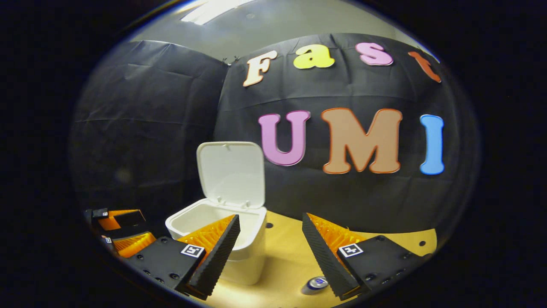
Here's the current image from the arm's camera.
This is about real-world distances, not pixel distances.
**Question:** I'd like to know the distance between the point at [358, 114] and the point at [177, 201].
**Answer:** 141.8 cm

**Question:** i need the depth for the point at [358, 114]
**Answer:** 47.5 cm

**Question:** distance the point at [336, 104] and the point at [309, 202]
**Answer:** 54.6 cm

